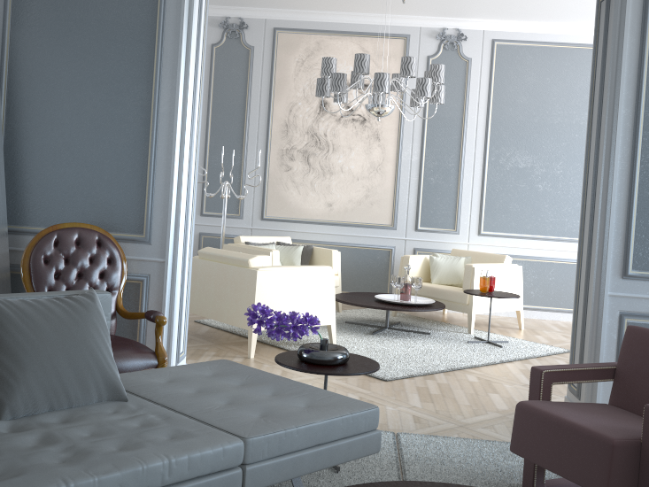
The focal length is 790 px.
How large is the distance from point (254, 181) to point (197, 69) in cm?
359

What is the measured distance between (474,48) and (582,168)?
4.94ft

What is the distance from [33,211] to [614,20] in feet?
9.79

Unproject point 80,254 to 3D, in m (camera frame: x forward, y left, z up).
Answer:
(3.63, 1.14, -0.05)

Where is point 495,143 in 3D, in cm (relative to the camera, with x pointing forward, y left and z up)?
(736, -160, 94)

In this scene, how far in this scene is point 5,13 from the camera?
3824 millimetres

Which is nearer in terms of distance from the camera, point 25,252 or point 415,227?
point 25,252

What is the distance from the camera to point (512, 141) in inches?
289

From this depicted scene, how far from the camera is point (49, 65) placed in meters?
3.85

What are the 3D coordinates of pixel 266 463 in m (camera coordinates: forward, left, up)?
(2.23, 0.16, -0.62)

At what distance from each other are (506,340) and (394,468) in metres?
3.23

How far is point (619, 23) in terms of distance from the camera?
12.2 ft

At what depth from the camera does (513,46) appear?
23.9 feet

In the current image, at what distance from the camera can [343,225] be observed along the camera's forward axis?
7.47m

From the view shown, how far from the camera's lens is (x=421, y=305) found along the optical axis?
607 centimetres

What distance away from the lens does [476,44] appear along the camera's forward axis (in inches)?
288

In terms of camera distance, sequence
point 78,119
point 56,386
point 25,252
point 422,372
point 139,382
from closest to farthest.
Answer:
point 56,386
point 139,382
point 25,252
point 78,119
point 422,372

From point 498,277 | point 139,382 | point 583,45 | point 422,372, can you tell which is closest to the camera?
point 139,382

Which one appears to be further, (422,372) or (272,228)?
(272,228)

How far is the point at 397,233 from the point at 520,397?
322cm

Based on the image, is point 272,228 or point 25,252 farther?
point 272,228

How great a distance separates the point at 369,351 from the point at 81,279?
226cm

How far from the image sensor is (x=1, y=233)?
3.74 meters
